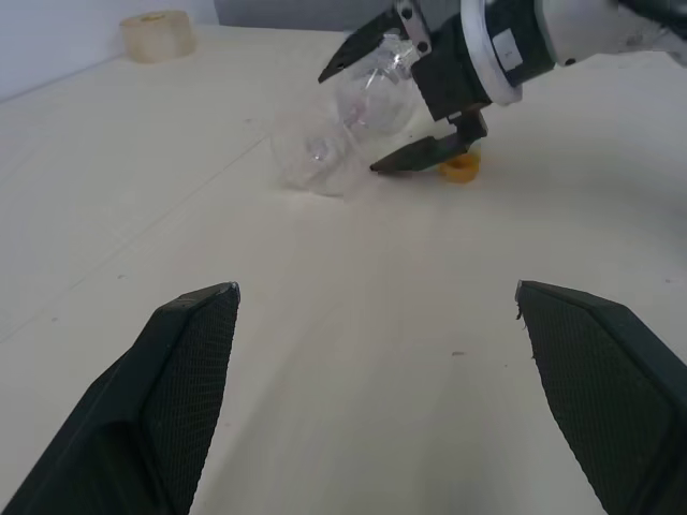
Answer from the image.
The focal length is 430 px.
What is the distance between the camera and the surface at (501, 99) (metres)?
roughly 0.258 metres
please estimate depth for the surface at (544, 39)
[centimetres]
roughly 23.6 centimetres
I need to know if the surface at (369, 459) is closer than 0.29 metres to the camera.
yes
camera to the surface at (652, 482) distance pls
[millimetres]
roughly 60 millimetres
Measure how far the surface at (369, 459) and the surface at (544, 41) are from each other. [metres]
roughly 0.240 metres
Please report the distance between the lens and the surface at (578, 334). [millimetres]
roughly 77 millimetres
